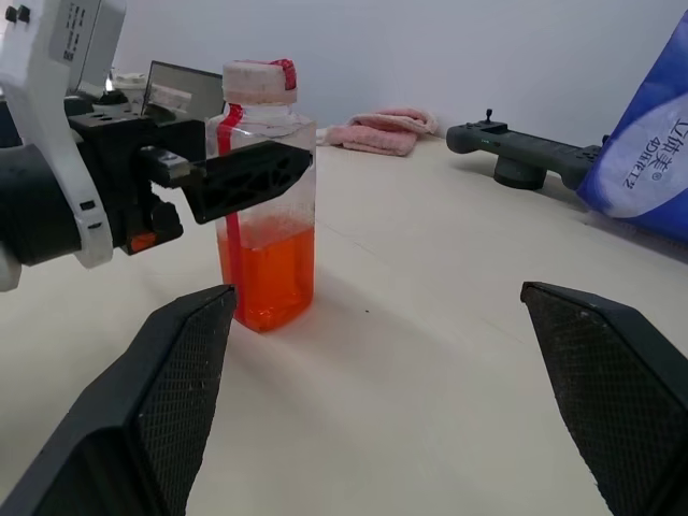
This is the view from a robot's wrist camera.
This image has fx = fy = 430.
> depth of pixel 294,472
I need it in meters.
Along the camera's viewing axis, pixel 294,472 is 0.190m out.
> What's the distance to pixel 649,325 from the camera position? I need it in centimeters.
Along the camera's viewing axis, pixel 649,325 is 7.2cm out.
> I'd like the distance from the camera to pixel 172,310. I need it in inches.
The range from the camera to pixel 172,310 is 3.1in.
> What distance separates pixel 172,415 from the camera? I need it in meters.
Relative to the camera, pixel 172,415 sits at a depth of 0.066m.
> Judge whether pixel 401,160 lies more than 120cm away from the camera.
No
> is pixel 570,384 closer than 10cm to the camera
Yes
